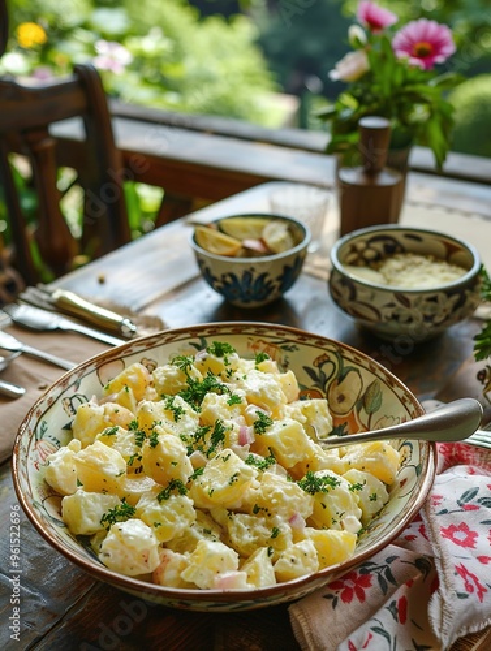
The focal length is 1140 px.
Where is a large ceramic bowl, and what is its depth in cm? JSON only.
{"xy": [314, 374], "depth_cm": 84.7}
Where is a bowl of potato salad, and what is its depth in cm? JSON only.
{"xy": [220, 464], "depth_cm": 69.9}
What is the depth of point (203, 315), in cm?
101.3
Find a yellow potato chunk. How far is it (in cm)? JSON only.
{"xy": [223, 482], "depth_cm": 68.5}
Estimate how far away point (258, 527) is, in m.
0.683
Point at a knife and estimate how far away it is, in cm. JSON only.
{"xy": [80, 309], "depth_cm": 98.2}
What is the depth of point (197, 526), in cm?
68.9
